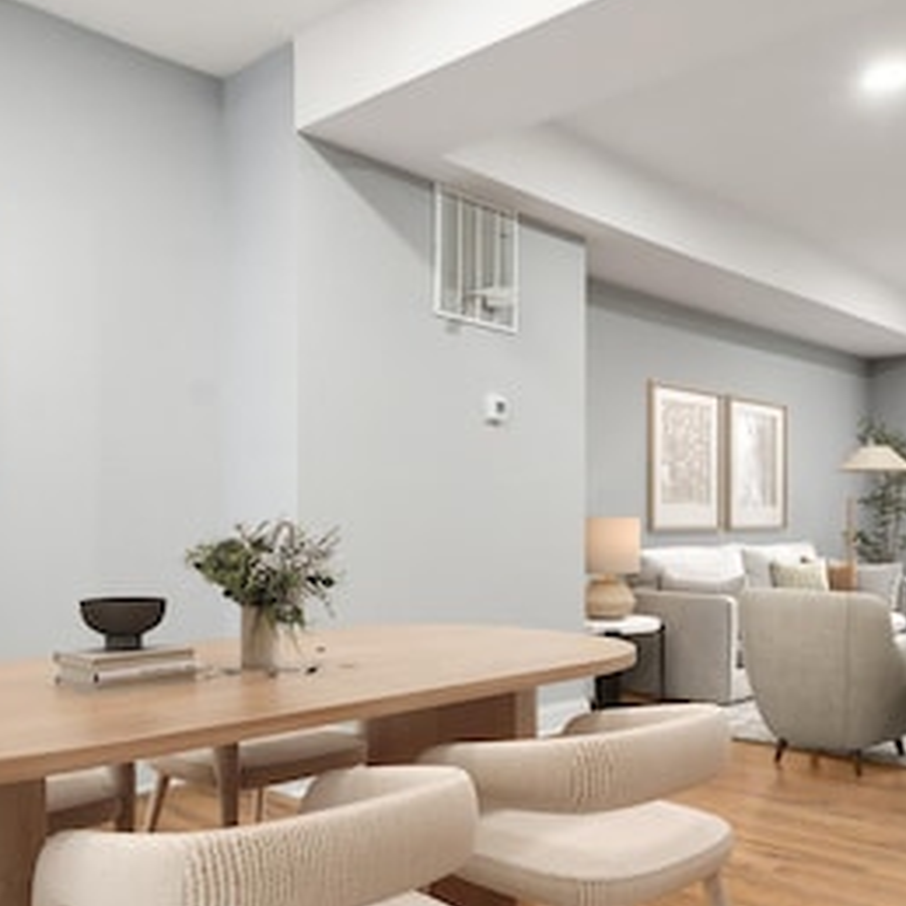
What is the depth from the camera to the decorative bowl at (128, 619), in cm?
200.2
